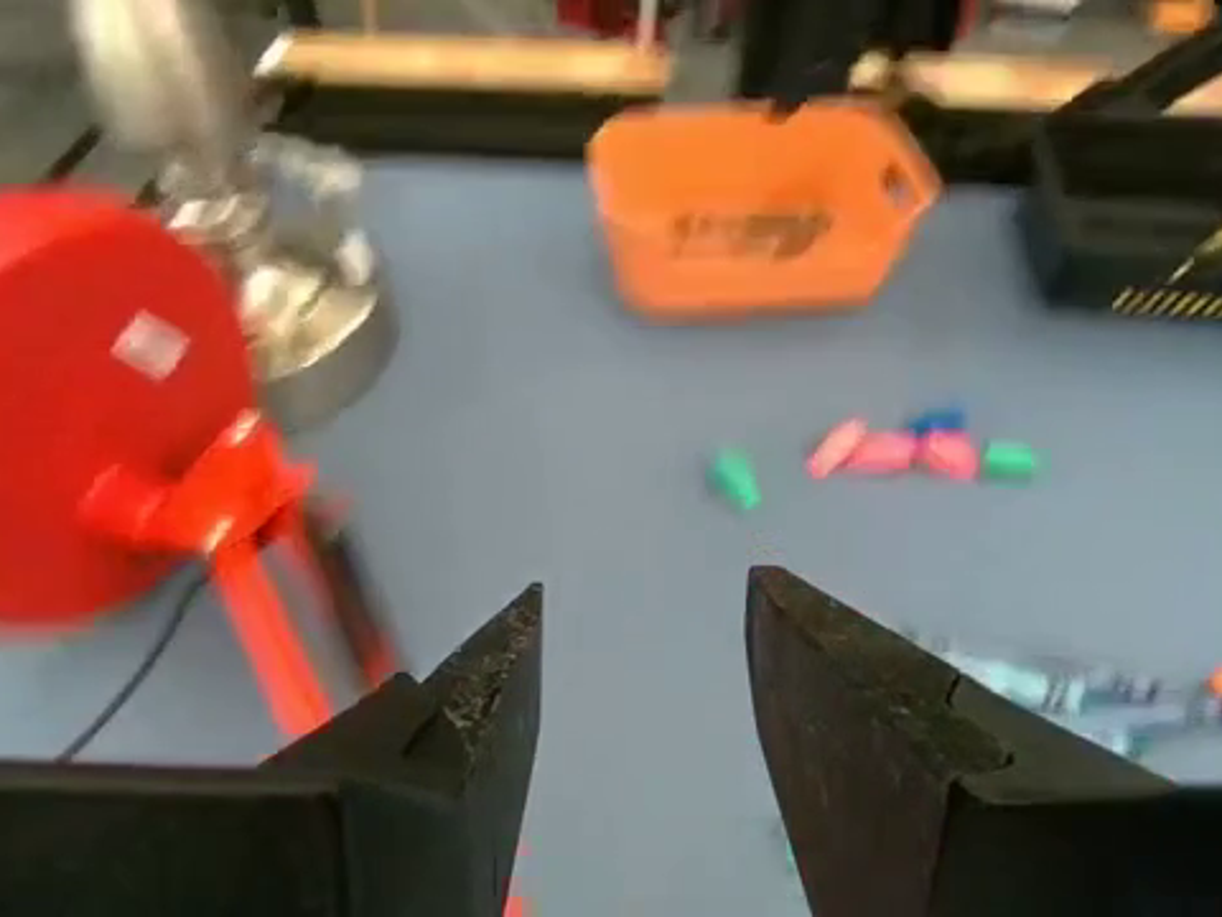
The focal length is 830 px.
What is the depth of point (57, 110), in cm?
236.3
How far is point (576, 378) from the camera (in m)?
0.389
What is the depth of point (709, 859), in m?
0.250
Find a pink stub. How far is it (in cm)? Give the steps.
Location: (843, 436)
Endpoints: (810, 474), (864, 420)
Apparent span = sqrt((864 - 810)**2 + (474 - 420)**2) = 76 px
True span ~ 3.3 cm
Depth = focal length * true span / apparent span = 830 * 3.3 / 76 = 36.0 cm
